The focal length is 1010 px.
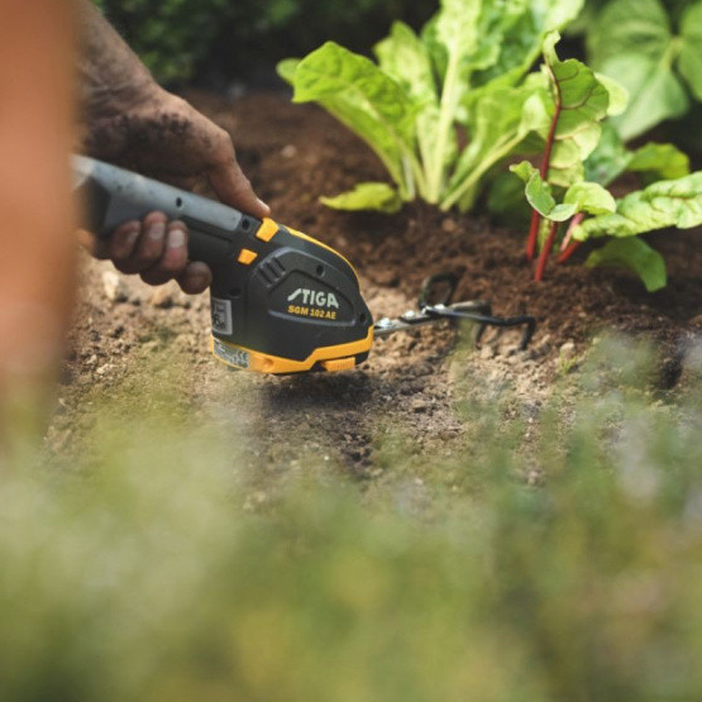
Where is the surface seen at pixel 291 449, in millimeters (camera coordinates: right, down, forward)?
(-128, 212, 2165)

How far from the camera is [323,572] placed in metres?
1.40

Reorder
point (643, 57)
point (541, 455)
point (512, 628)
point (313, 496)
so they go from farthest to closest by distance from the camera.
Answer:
1. point (643, 57)
2. point (541, 455)
3. point (313, 496)
4. point (512, 628)

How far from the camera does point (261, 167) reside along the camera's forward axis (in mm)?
3668

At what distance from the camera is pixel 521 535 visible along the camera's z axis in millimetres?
1631

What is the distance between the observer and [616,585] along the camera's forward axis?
1.48 metres

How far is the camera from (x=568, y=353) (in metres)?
2.69

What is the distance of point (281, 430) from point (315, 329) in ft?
0.90

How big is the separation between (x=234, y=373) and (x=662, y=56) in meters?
2.13

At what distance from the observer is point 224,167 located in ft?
7.76

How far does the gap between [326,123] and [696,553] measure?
2857 mm

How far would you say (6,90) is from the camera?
5.24 feet

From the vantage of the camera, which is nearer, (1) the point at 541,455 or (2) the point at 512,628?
(2) the point at 512,628

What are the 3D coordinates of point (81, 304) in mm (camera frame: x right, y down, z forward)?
(-745, -129, 2787)

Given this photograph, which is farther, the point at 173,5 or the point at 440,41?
the point at 173,5

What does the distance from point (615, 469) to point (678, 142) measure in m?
2.23

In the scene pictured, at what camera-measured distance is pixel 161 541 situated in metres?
1.44

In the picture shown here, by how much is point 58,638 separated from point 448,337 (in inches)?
68.7

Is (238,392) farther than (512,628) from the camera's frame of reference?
Yes

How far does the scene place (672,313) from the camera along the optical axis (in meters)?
2.86

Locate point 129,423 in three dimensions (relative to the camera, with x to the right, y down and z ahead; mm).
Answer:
(-457, 149, 2080)

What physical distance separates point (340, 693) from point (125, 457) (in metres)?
0.58

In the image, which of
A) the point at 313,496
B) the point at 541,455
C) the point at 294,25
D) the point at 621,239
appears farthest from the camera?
the point at 294,25
